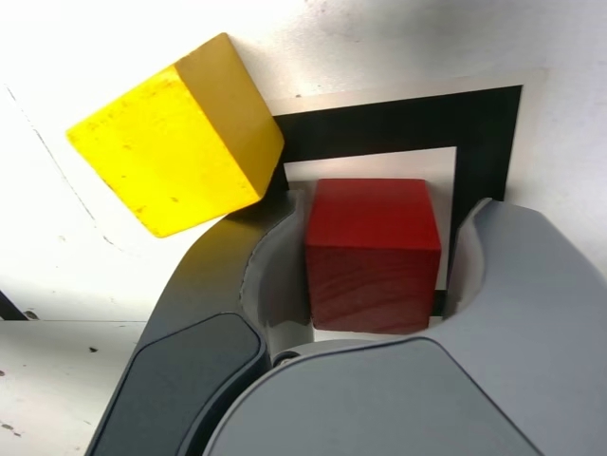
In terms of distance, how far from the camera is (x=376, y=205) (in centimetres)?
12.3

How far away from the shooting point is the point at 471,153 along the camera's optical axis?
0.416 feet

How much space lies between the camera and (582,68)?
0.107 meters

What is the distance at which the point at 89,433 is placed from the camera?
13.26 inches

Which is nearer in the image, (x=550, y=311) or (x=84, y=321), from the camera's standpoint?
(x=550, y=311)

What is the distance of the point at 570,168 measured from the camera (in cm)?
12.5

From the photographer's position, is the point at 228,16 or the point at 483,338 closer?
the point at 483,338

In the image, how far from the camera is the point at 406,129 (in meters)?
0.125

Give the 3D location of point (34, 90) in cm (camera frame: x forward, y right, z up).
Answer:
(13.6, -9.9, 5.1)

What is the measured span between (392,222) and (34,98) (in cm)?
13.9

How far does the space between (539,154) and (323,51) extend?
80 mm

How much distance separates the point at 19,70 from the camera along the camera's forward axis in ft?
0.434

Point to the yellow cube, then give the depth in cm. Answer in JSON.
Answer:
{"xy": [176, 138], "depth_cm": 9.6}

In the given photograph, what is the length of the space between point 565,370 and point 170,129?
0.095 metres

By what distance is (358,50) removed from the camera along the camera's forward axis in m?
0.113

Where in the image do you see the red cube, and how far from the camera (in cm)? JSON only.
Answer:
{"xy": [372, 253], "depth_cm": 10.9}

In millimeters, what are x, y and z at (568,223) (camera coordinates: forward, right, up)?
(138, 100, 2)

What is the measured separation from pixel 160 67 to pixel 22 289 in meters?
0.171

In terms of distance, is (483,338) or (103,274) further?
(103,274)
